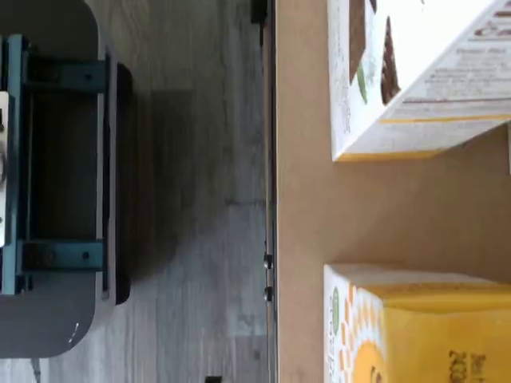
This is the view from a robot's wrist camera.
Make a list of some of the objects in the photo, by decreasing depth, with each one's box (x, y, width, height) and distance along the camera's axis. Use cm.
- yellow box: [324, 265, 187, 118], 12.4 cm
- white box: [328, 0, 183, 160], 12.2 cm

